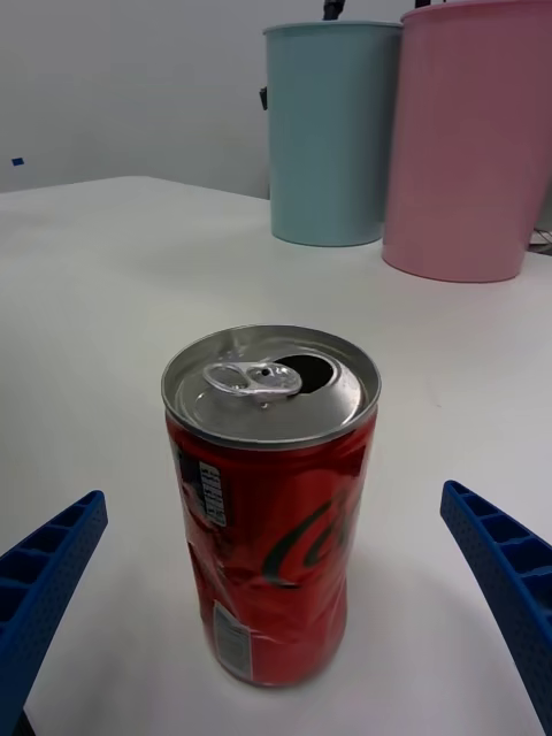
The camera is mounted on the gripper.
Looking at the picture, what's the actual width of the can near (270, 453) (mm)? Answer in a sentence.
The real width of the can near (270, 453) is roughly 45 millimetres.

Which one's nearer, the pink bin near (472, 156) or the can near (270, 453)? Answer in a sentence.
Measured from the camera, the closer of the pink bin near (472, 156) and the can near (270, 453) is the can.

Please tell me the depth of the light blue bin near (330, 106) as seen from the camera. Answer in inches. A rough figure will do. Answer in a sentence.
The light blue bin near (330, 106) appears at a camera distance of 18 inches.

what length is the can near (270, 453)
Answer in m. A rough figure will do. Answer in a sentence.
Along its longest axis, the can near (270, 453) measures 0.11 metres.

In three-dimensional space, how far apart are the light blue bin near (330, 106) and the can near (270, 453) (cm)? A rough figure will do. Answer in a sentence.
Measured point to point, the light blue bin near (330, 106) and the can near (270, 453) are 48 centimetres apart.

